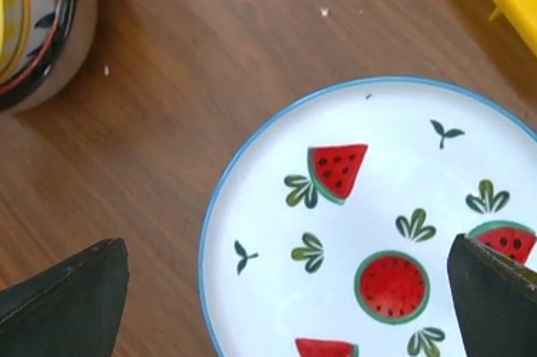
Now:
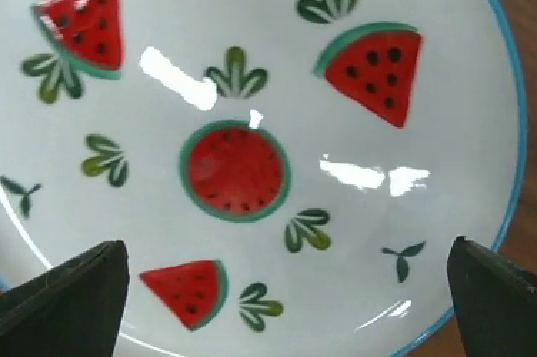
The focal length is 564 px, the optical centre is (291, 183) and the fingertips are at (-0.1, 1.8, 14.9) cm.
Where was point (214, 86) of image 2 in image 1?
[400, 228]
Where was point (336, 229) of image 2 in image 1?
[446, 347]
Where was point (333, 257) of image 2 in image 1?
out of view
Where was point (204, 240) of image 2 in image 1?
[352, 327]
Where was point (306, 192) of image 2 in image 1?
[434, 314]
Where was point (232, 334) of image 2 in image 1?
out of view
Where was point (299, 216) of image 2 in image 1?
[424, 330]
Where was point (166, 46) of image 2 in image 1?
[379, 195]
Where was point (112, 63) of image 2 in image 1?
[342, 194]
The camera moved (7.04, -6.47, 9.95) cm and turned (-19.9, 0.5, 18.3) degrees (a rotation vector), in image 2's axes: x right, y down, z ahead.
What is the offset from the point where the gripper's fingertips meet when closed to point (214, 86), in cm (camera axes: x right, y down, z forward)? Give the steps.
Same point in image 1: (400, 228)
Lens distortion: small
Without the rotation = (400, 228) rotated by (19.9, -0.5, -18.3) degrees = (376, -6)
Disparity in x = 376 - 214 = 162 px
Pixels from centre = 376 - 291 = 85 px
Depth = (focal length * move right - pixels from centre * move ahead) / disparity = (564 * 7.04 - 85 * 9.95) / 162 = (3970.56 - 845.75) / 162 = 3124.81 / 162 = 19.3 cm
Right of the camera = (x - centre x) * depth / focal length = (214 - 291) * 19.3 / 564 = -2.6 cm
Down from the camera = (y - centre y) * depth / focal length = (86 - 183) * 19.3 / 564 = -3.3 cm
Offset = (right, down, depth) - fingertips = (-2.6, -3.3, 19.3) - (-0.1, 1.8, 14.9) = (-2.5, -5.1, 4.4) cm
Between the fingers? no
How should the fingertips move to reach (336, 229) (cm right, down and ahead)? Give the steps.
Same point in image 1: (446, 347)
Lens distortion: small
Without the rotation = (446, 347) rotated by (19.9, -0.5, -18.3) degrees = (449, 95)
Disparity in y = 95 - 229 = -134 px
Pixels from centre = 95 - 183 = -88 px
Depth = (focal length * move down - pixels from centre * move ahead) / disparity = (564 * (-6.47) - (-88) * 9.95) / (-134) = (-3649.08 - (-875.6)) / (-134) = -2773.48 / (-134) = 20.7 cm
Right of the camera = (x - centre x) * depth / focal length = (336 - 291) * 20.7 / 564 = 1.7 cm
Down from the camera = (y - centre y) * depth / focal length = (229 - 183) * 20.7 / 564 = 1.7 cm
Offset = (right, down, depth) - fingertips = (1.7, 1.7, 20.7) - (-0.1, 1.8, 14.9) = (1.8, -0.1, 5.8) cm
Between the fingers? no
